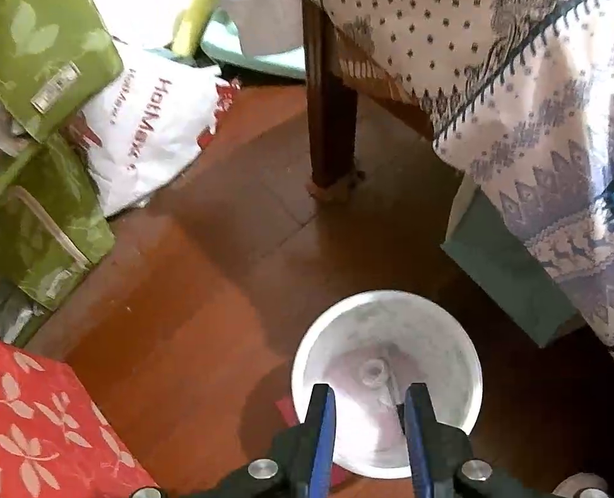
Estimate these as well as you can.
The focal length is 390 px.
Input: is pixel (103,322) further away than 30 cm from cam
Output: Yep
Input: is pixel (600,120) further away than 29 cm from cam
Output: Nope
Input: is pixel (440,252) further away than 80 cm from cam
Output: Nope
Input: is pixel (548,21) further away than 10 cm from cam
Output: Yep
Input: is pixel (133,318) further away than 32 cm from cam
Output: Yep
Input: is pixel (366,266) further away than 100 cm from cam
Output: Nope
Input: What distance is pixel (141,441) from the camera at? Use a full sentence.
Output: The distance between the lens and pixel (141,441) is 50.4 cm.
